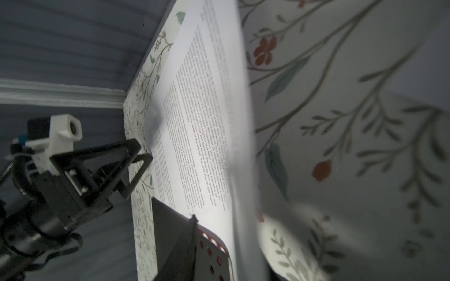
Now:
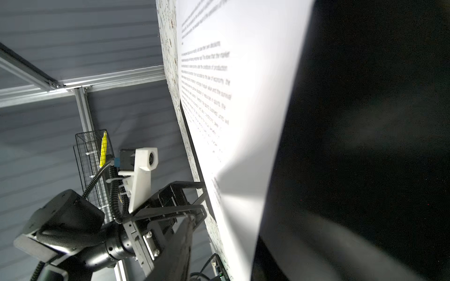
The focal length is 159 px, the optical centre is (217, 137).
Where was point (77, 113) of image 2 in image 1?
out of view
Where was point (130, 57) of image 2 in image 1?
[68, 73]
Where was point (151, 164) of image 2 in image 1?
moved
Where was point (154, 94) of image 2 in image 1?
[95, 125]
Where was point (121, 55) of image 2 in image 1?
[52, 67]
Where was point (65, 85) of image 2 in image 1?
out of view
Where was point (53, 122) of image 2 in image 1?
out of view
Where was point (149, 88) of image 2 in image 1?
[90, 116]
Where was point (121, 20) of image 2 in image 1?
[70, 32]
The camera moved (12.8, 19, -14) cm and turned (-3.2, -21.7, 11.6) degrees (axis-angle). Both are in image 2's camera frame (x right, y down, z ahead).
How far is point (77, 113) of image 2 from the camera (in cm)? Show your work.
Same point in image 1: out of view, so can't triangulate
Depth by eye: about 68.0 cm
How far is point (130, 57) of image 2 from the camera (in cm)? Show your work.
Same point in image 1: (68, 73)
Lens distortion: small, but non-square pixels can throw off triangulation
Depth by eye: about 65.0 cm
